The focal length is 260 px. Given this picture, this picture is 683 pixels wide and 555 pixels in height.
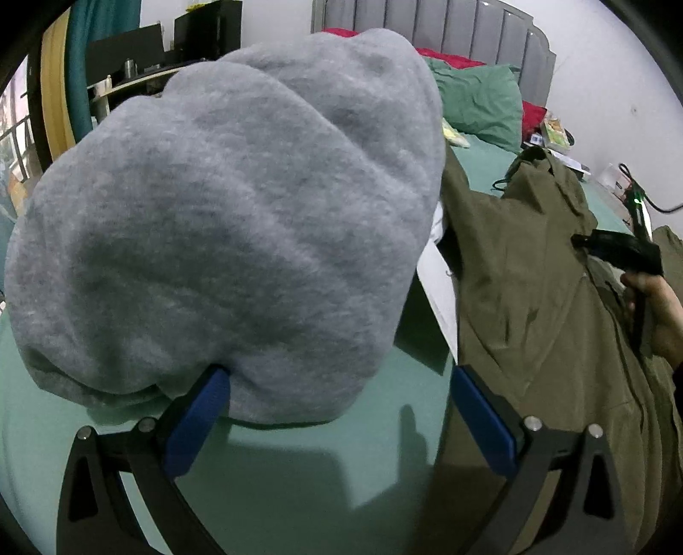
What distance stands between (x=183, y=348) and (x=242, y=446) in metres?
0.080

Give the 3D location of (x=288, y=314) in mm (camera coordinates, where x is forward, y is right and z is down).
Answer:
(85, -16, 8)

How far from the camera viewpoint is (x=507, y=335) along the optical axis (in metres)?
0.159

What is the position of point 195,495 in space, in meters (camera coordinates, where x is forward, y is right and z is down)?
(0.099, -0.082, 0.118)

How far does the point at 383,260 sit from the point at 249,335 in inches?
2.16

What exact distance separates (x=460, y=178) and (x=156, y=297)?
260 millimetres

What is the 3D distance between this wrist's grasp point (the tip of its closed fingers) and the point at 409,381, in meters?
0.063

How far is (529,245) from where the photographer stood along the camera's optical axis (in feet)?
0.757

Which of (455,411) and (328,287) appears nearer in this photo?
(328,287)

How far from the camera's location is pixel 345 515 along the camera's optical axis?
0.341 feet

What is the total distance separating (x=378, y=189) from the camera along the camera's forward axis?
0.088 m

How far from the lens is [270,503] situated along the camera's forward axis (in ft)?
0.345

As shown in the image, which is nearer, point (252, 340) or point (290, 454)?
point (252, 340)

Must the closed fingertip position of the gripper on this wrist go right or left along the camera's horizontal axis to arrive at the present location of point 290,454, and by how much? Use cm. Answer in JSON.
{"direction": "left", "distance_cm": 2.7}

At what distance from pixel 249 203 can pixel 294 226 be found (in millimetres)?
15

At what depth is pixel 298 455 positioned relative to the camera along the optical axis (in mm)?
126

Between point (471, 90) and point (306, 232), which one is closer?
point (306, 232)

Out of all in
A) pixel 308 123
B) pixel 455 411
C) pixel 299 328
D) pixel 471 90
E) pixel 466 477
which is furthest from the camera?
pixel 471 90

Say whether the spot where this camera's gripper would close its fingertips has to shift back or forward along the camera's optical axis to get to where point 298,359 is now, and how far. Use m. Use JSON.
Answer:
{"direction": "back", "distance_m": 0.034}

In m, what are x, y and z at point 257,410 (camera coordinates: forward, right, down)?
(0.113, -0.039, 0.057)

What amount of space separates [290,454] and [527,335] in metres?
0.187

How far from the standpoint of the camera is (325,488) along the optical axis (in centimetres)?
11.5

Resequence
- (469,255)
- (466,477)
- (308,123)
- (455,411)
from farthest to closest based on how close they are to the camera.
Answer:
(469,255) → (455,411) → (466,477) → (308,123)

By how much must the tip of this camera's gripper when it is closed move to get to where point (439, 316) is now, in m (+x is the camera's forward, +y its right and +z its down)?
(0.038, 0.069, -0.017)

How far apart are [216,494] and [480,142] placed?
98.9 cm

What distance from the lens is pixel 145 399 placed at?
0.395 ft

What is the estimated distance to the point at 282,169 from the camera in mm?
68
